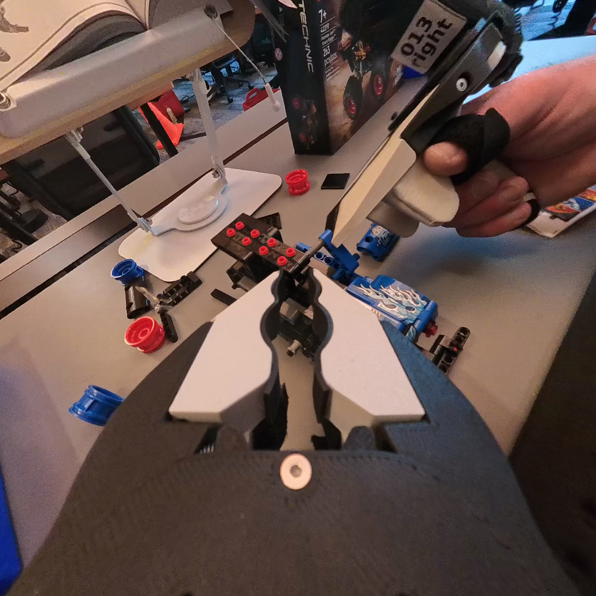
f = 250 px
(1) Tell me the distance from the viewpoint to the spot at (x=50, y=174).
Solution: The distance from the camera to the spot at (x=50, y=174) comes out to 102.0cm.
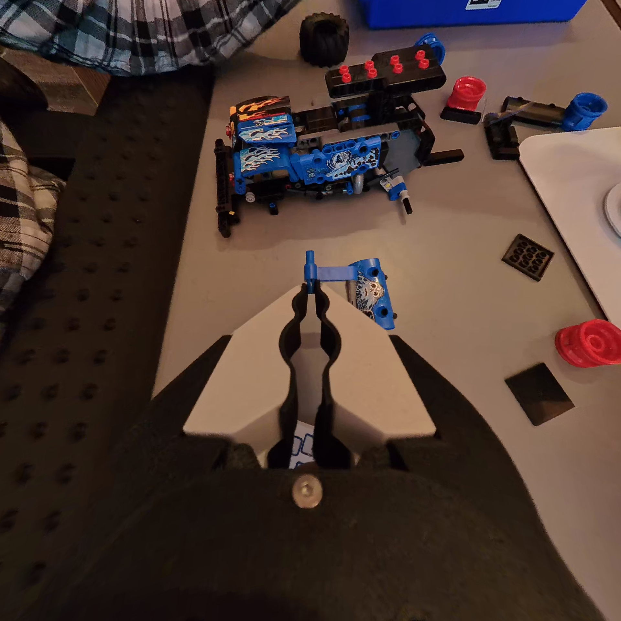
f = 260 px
(2) Tell me the distance from the viewpoint to the spot at (x=255, y=4).
Solution: The distance from the camera to the spot at (x=255, y=4) comes out to 24.1cm.
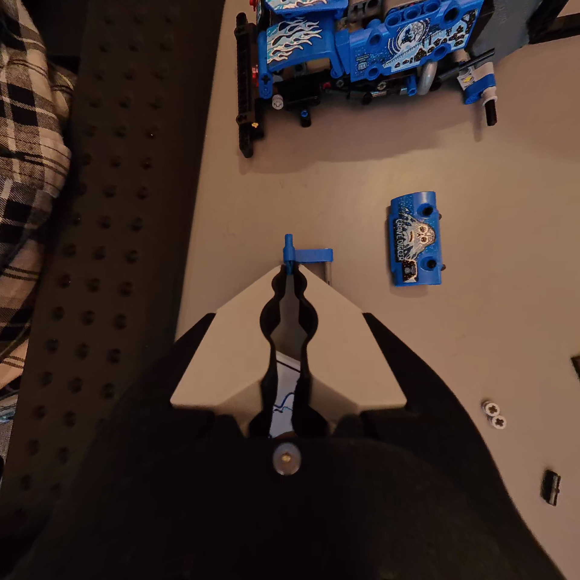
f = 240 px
(3) Tell me the distance from the viewpoint to the spot at (x=391, y=570).
Solution: The distance from the camera to the spot at (x=391, y=570) comes out to 3.7cm.
